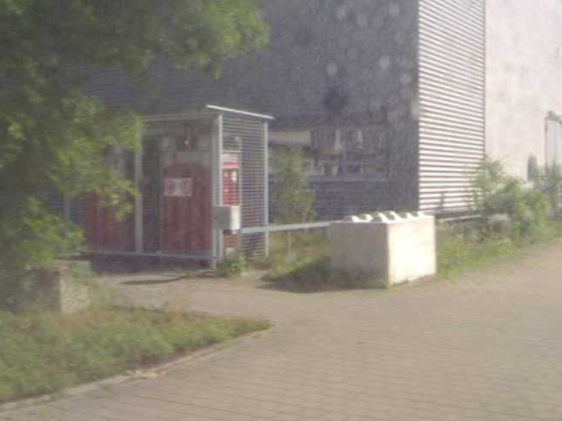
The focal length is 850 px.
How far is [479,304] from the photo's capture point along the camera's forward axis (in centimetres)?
931

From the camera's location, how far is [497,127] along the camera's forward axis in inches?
893

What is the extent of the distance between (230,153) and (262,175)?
32.4 inches

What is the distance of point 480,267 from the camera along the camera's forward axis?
12.5m

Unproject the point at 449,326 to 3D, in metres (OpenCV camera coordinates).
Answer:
(1.58, 1.05, 8.03)

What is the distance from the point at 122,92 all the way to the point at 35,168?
15.4 meters

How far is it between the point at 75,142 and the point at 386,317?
11.6 feet

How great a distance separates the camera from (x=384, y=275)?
10.4m

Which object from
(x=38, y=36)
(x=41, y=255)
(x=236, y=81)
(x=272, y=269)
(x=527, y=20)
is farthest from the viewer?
(x=527, y=20)

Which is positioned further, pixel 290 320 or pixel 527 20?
pixel 527 20

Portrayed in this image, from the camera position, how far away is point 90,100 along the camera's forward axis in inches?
320

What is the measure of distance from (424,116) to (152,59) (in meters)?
10.9

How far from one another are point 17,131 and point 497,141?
18.2 meters

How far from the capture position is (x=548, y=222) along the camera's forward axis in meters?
20.9

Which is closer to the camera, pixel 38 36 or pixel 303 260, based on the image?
pixel 38 36

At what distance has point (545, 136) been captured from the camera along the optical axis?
27227 mm

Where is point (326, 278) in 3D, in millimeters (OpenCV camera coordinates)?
(570, 805, 10632)

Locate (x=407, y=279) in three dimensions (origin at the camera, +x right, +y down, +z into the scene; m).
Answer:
(1.58, 0.83, 10.77)

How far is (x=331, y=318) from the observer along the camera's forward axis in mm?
8413

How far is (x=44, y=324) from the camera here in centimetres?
729

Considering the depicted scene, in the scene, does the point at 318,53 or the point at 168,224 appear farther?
the point at 318,53

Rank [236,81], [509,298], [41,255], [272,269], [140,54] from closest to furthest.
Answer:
[41,255] → [140,54] → [509,298] → [272,269] → [236,81]

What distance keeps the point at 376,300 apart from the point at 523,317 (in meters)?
1.66
